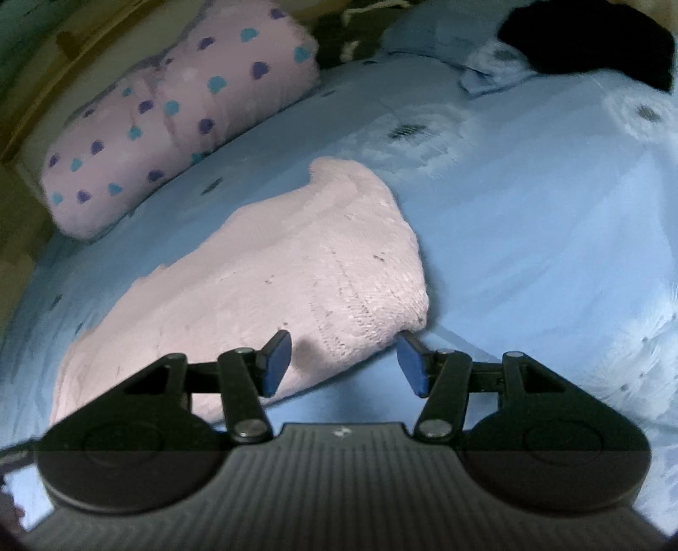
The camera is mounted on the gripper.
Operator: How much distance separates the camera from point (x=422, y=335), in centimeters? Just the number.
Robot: 17.2
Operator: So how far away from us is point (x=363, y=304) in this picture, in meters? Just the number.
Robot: 0.176
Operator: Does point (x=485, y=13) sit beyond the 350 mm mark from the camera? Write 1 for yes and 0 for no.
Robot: 1
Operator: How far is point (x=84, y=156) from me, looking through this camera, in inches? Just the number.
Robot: 22.8
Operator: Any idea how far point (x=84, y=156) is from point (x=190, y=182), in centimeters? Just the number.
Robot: 35.2
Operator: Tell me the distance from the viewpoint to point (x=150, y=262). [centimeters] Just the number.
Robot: 42.1
